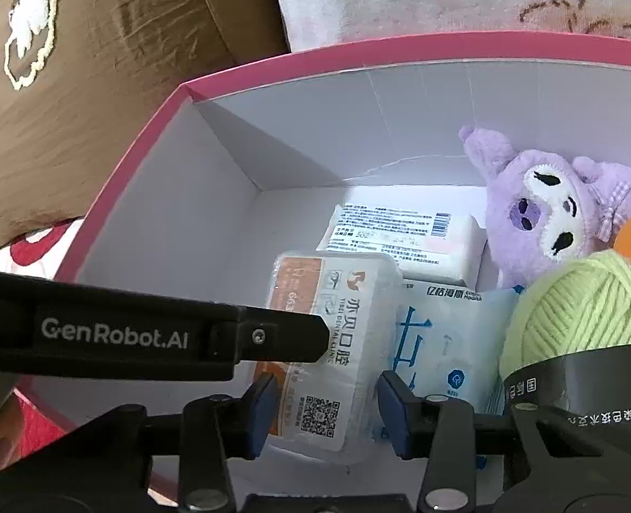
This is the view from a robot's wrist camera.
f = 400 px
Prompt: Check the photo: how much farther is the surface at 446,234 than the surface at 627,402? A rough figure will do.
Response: by 117 millimeters

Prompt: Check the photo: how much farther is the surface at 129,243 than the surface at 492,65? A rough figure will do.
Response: by 43 millimeters

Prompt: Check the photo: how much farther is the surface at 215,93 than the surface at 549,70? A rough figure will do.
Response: by 79 millimeters

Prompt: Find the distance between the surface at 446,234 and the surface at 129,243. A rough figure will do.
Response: roughly 167 millimeters

